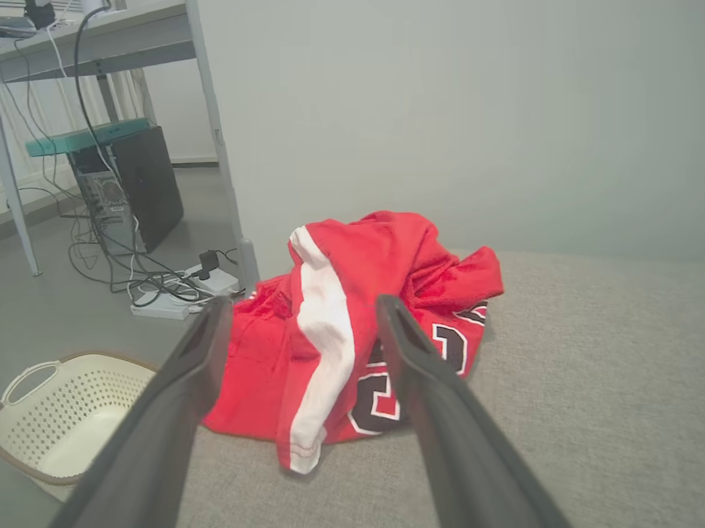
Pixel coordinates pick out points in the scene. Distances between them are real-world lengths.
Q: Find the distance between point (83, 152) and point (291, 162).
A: About 94.5 cm.
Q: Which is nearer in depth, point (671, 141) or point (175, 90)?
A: Point (671, 141).
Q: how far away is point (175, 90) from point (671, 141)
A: About 299.5 cm.
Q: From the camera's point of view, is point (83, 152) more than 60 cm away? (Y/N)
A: Y.
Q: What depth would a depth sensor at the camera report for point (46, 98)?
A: About 181.2 cm.
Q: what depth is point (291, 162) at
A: About 75.8 cm.
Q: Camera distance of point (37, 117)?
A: About 178.9 cm.
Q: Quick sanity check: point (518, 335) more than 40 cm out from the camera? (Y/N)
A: N.
